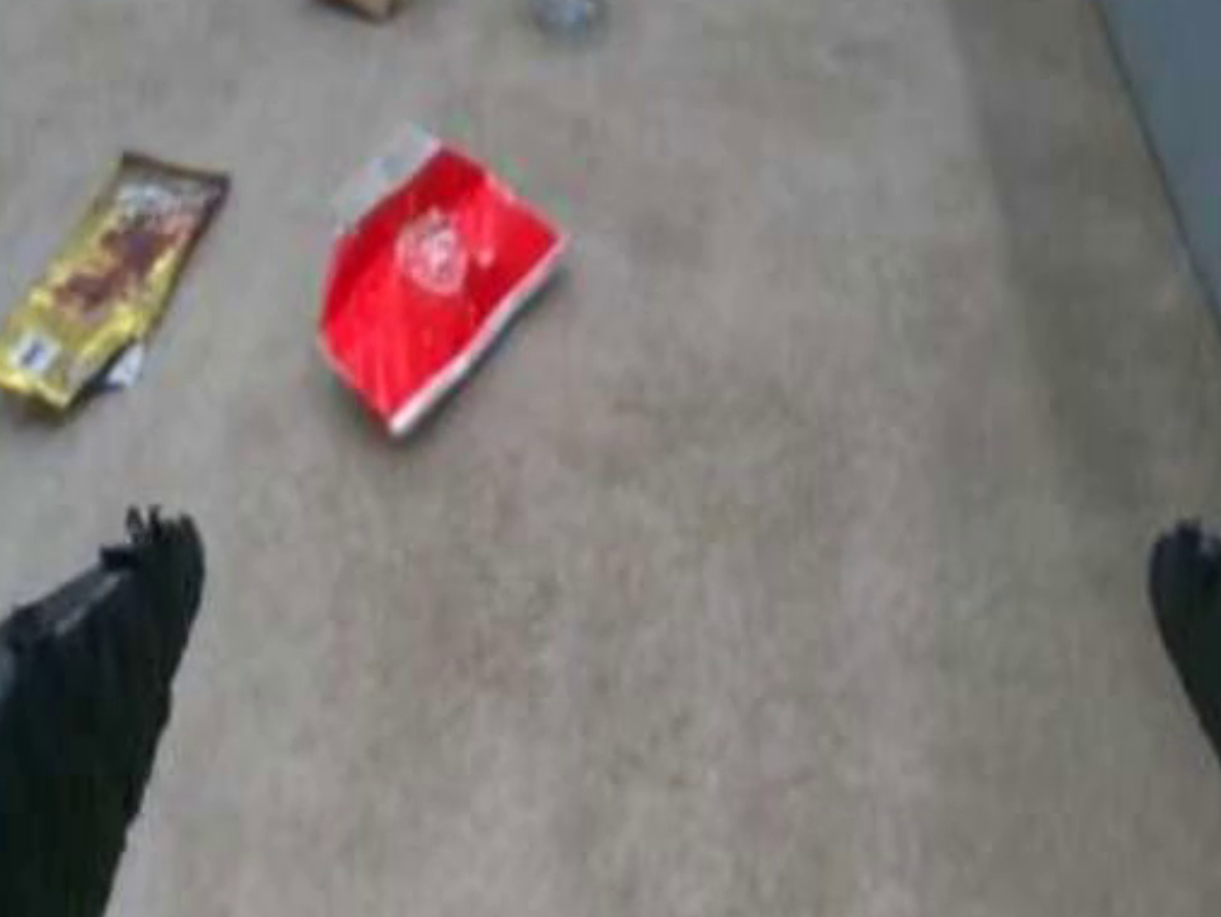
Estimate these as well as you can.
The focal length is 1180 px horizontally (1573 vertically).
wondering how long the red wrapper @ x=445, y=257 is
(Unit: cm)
14.2 cm
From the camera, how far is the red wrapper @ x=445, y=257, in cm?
64.4 cm
